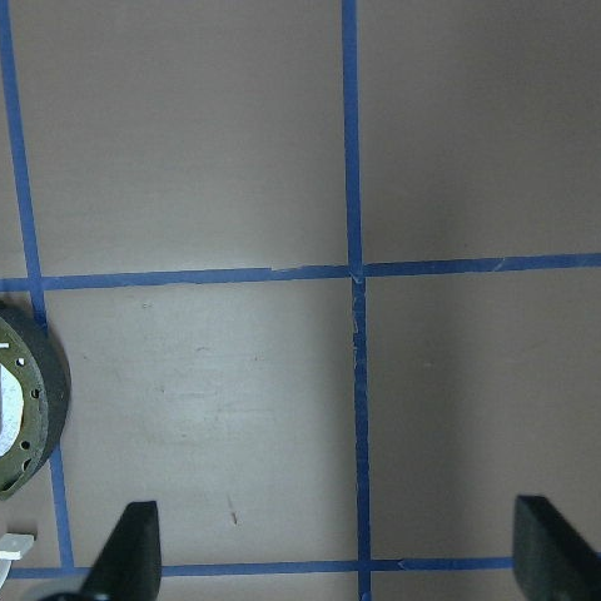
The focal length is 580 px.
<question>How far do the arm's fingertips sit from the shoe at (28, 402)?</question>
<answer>33.6 cm.</answer>
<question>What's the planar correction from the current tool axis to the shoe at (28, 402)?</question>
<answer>Left by 20.5 cm; down by 4.6 cm.</answer>
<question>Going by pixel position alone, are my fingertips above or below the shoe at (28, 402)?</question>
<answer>Below.</answer>
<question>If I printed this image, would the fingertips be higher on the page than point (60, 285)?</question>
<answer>No.</answer>
